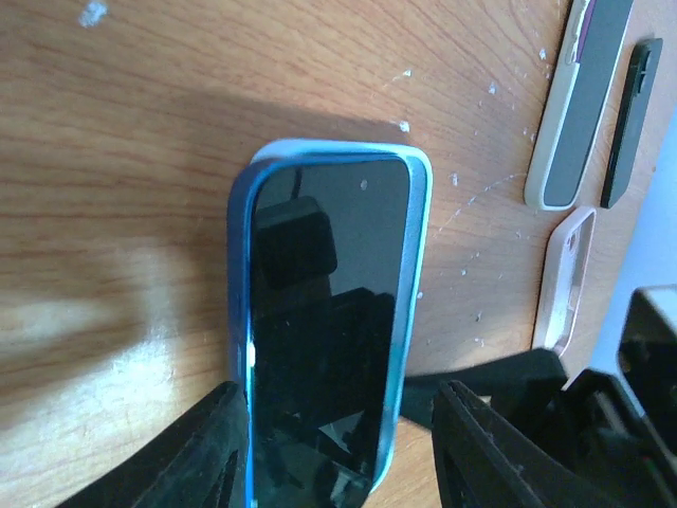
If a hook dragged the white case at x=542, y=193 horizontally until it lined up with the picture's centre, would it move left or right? Left
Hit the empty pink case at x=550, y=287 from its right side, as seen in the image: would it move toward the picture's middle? Yes
